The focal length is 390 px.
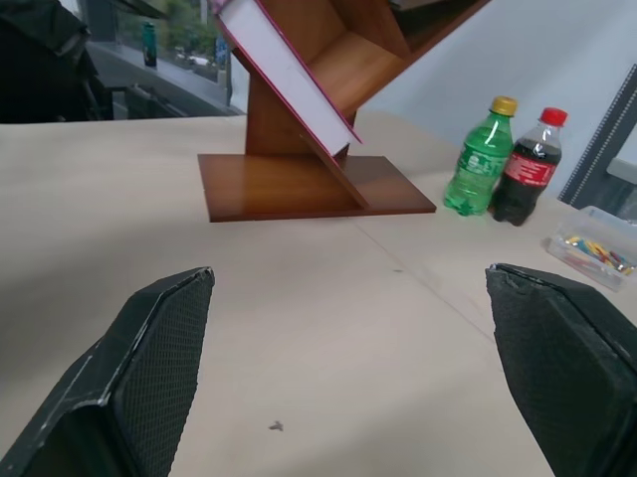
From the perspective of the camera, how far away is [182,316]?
0.081 meters

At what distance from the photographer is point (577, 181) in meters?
0.739

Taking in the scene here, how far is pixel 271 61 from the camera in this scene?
33.8cm

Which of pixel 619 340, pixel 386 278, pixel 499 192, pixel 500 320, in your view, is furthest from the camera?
pixel 499 192

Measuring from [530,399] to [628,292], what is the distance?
1.556 ft

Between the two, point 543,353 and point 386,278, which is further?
point 386,278

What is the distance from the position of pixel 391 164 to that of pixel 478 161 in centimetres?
15.9

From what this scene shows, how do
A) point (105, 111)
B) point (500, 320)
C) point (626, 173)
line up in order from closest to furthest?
1. point (500, 320)
2. point (626, 173)
3. point (105, 111)

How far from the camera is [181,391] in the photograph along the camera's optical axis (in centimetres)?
7.9

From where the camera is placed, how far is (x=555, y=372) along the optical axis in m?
0.070

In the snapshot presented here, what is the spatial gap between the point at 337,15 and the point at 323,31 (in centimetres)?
2.6

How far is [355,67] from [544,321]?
1.422 feet

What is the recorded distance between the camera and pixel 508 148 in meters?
0.474

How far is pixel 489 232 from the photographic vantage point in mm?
503

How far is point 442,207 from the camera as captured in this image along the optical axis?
540mm

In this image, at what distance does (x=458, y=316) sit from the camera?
0.355 meters

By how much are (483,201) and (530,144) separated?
88 millimetres

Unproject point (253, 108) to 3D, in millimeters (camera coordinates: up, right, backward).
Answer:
(177, -78, -530)

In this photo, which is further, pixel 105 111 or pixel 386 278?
pixel 105 111

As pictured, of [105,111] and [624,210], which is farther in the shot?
[105,111]

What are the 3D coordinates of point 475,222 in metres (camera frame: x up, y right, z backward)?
(0.022, 0.220, -0.520)

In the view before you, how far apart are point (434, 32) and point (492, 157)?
0.169 metres

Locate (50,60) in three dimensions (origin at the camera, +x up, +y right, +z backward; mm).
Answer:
(435, -634, -940)
